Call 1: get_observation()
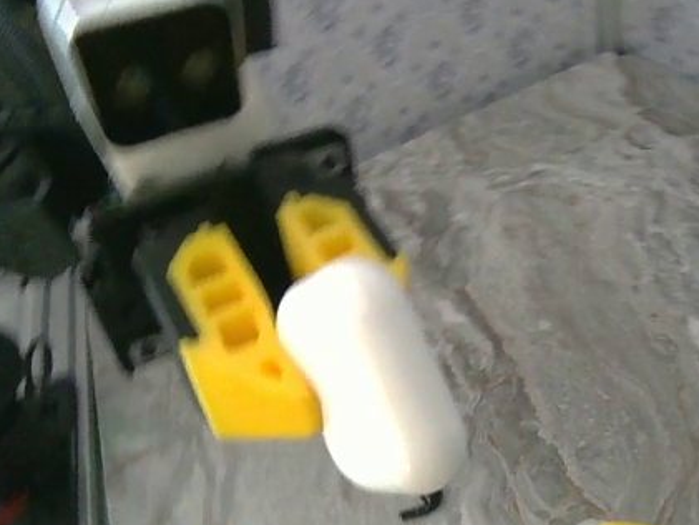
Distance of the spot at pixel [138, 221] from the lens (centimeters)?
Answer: 19.9 centimetres
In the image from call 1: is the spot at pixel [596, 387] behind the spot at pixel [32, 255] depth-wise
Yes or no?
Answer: Yes
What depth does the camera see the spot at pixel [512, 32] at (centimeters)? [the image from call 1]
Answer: 80.5 centimetres
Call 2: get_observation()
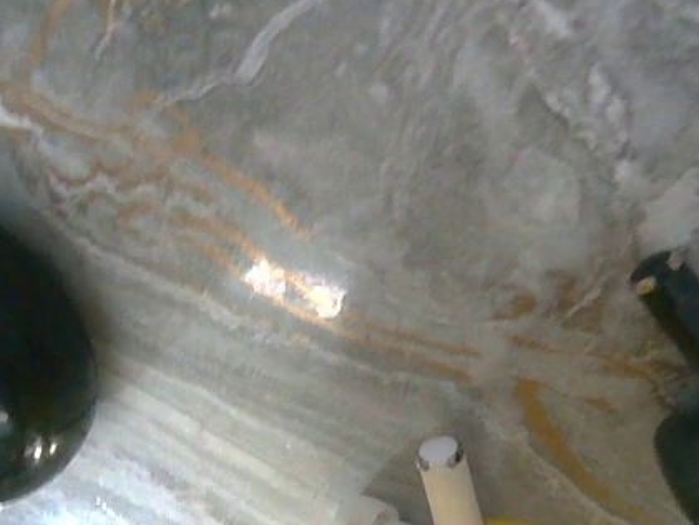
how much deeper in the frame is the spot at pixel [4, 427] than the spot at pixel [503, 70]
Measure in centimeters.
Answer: 2.4 centimetres
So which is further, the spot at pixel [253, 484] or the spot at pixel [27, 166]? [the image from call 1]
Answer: The spot at pixel [253, 484]
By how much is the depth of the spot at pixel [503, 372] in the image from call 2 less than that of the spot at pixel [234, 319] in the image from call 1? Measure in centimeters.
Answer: 9.0 centimetres
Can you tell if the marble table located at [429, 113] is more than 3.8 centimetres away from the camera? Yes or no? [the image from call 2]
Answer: Yes
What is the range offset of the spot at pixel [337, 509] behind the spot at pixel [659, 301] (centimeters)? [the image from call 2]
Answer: 3.4 centimetres
